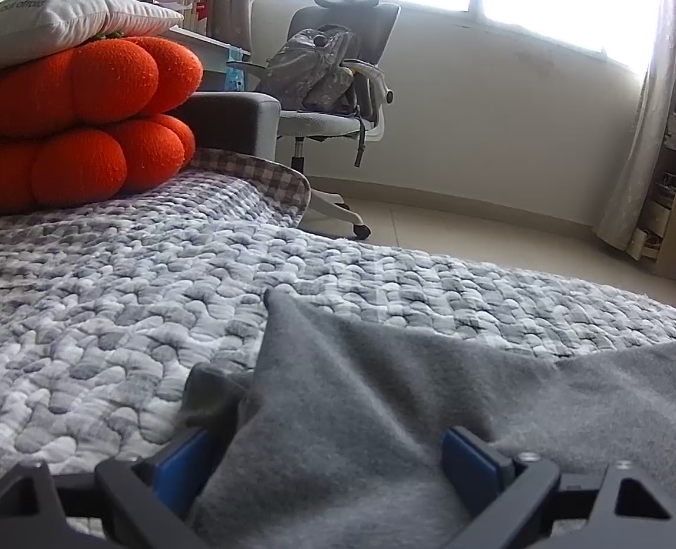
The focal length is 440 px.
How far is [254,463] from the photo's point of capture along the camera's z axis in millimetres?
116

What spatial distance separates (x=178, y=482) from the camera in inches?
4.07

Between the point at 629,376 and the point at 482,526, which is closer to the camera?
the point at 482,526

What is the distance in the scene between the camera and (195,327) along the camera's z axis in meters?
0.230

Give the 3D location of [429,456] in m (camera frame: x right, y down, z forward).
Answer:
(0.031, 0.059, 0.135)

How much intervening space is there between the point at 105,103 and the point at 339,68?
1186mm

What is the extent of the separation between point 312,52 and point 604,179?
173.6 cm

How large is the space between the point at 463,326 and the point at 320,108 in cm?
138.9

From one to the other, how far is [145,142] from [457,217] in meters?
1.895

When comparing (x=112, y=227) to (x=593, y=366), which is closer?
(x=593, y=366)

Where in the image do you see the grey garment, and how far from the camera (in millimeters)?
(389, 387), 163 millimeters

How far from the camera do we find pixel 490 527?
0.068 metres

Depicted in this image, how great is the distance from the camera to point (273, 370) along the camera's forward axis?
14.6cm

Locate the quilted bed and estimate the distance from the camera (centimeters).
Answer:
(65, 328), 21.4 centimeters

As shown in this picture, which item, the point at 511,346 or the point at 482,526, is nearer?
the point at 482,526

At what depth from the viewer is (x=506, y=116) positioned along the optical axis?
6.921 feet

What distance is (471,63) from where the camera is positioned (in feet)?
6.671

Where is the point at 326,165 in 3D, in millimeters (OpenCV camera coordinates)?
(-59, -572, 2264)

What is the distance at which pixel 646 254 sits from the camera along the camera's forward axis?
6.390 ft
